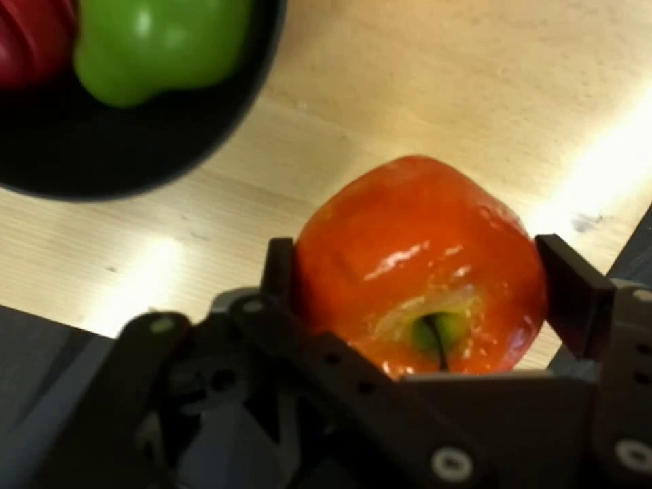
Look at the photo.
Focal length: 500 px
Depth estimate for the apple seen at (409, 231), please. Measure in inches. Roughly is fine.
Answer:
~5 in
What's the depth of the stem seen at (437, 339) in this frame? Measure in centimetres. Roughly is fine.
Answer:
~14 cm
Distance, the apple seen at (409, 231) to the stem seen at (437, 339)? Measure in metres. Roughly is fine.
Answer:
~0.03 m
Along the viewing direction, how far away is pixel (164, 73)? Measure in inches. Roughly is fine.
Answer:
~8 in
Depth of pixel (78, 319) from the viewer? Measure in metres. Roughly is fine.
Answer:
~0.31 m
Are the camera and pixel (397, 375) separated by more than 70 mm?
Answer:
Yes
